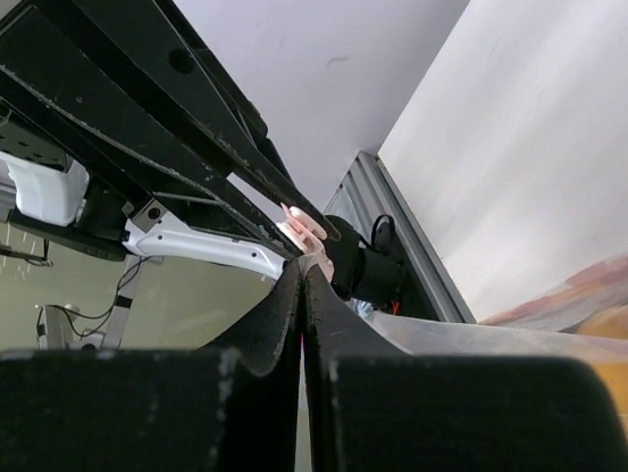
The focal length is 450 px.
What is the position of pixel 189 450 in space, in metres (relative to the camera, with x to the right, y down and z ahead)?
(-0.010, 0.017, 0.034)

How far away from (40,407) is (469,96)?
0.60 m

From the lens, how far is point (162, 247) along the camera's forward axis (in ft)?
1.69

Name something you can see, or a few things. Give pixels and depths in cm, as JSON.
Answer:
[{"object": "zipper strip", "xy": [302, 230], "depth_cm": 15.7}]

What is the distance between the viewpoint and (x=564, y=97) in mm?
415

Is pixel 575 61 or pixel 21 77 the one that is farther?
pixel 575 61

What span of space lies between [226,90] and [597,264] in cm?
29.8

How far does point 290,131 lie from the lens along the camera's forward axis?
769 millimetres

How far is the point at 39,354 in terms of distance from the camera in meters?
0.04

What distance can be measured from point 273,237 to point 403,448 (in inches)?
5.09

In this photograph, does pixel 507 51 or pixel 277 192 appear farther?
pixel 507 51

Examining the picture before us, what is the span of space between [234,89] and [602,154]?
12.15 inches

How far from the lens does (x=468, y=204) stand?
49.7cm

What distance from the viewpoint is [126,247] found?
525 millimetres

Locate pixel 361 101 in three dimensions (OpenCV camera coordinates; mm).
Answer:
(80, -226, 754)

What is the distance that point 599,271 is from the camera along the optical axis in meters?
0.33

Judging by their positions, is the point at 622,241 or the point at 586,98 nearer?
the point at 622,241

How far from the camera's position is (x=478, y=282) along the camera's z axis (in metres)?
0.45
